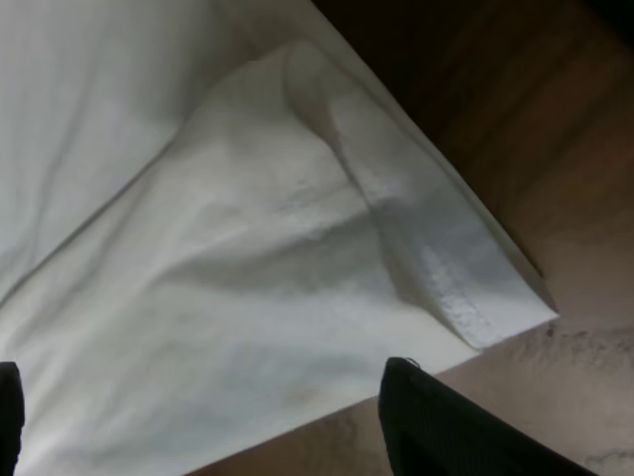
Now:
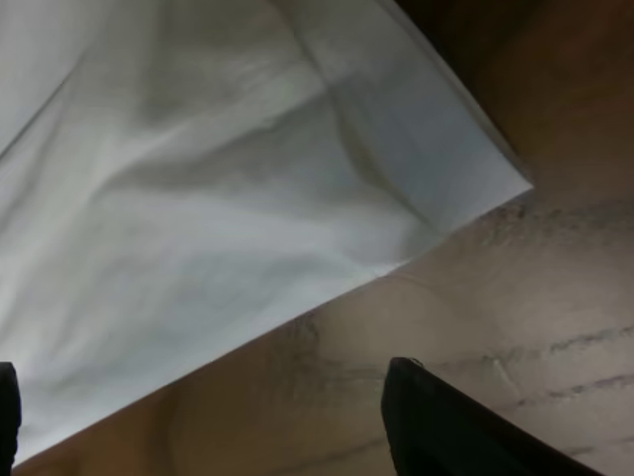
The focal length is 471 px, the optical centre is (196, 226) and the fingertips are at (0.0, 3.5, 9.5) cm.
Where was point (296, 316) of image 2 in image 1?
[335, 409]
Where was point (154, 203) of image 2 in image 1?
[205, 296]
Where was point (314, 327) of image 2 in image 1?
[352, 421]
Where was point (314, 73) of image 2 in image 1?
[359, 196]
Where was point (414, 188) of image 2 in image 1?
[449, 306]
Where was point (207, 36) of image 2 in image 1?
[264, 158]
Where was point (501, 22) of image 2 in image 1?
[526, 167]
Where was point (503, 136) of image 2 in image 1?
[531, 265]
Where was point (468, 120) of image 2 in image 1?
[497, 249]
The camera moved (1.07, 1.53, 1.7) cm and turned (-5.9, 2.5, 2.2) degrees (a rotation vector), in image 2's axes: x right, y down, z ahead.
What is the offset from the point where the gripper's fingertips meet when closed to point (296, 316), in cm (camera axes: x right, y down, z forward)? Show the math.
Same point in image 1: (335, 409)
Lens distortion: small
Corrected for the turn = (335, 409) rotated by (5.9, -2.5, -2.2) degrees = (314, 349)
Disparity in y = 349 - 316 = 33 px
Pixels from centre = 349 - 226 = 123 px
Depth = (focal length × move down - pixels from centre × move ahead) / disparity = (471 × 1.53 - 123 × 1.7) / 33 = (720.63 - 209.1) / 33 = 511.53 / 33 = 15.5 cm
Right of the camera = (x - centre x) × depth / focal length = (296 - 196) × 15.5 / 471 = 3.3 cm
Down from the camera = (y - centre y) × depth / focal length = (316 - 226) × 15.5 / 471 = 3.0 cm
From the fingertips = (right, down, depth) - fingertips = (3.3, 3.0, 15.5) - (0.0, 3.5, 9.5) = (3.3, -0.5, 6.0) cm
Between the fingers? no
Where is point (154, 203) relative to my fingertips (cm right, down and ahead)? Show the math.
Same point in image 1: (205, 296)
Lens distortion: small
Corrected for the turn = (205, 296) rotated by (5.9, -2.5, -2.2) degrees = (186, 247)
Disparity in y = 247 - 203 = 44 px
Pixels from centre = 247 - 226 = 21 px
Depth = (focal length × move down - pixels from centre × move ahead) / disparity = (471 × 1.53 - 21 × 1.7) / 44 = (720.63 - 35.7) / 44 = 684.93 / 44 = 15.6 cm
Right of the camera = (x - centre x) × depth / focal length = (154 - 196) × 15.6 / 471 = -1.4 cm
Down from the camera = (y - centre y) × depth / focal length = (203 - 226) × 15.6 / 471 = -0.8 cm
From the fingertips = (right, down, depth) - fingertips = (-1.4, -0.8, 15.6) - (0.0, 3.5, 9.5) = (-1.4, -4.3, 6.1) cm
Between the fingers? no
